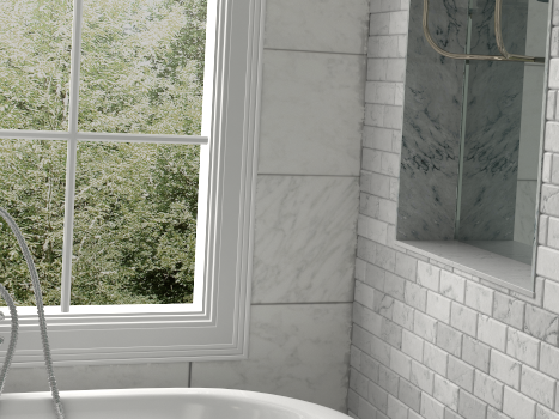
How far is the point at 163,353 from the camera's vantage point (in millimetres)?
3084

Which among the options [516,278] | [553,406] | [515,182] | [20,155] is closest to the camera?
[553,406]

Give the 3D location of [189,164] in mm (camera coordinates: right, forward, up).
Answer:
(-703, 8291, 352)

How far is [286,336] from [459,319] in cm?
72

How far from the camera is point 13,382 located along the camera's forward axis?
2962 millimetres

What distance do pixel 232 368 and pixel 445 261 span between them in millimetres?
804

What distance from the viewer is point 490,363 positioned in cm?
250

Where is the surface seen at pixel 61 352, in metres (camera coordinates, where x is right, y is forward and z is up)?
(-0.61, 2.99, -0.40)

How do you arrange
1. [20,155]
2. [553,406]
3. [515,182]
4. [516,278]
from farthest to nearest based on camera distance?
[20,155]
[515,182]
[516,278]
[553,406]

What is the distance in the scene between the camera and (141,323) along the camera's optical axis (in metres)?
3.05

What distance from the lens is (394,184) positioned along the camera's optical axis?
2.98 metres

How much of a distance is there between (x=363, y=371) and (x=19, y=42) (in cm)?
533

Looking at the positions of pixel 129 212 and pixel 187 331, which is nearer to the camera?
pixel 187 331

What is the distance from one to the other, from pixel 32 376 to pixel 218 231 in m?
0.65

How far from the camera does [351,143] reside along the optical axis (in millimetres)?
3189

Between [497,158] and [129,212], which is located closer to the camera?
[497,158]

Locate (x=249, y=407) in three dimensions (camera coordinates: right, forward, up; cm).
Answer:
(-8, 280, -51)

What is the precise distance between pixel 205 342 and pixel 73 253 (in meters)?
5.15

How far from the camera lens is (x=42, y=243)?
8010mm

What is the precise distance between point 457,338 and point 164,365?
904mm

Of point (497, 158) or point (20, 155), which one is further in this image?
point (20, 155)

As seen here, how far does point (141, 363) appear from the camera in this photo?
3.07 metres

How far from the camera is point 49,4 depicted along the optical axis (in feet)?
25.5
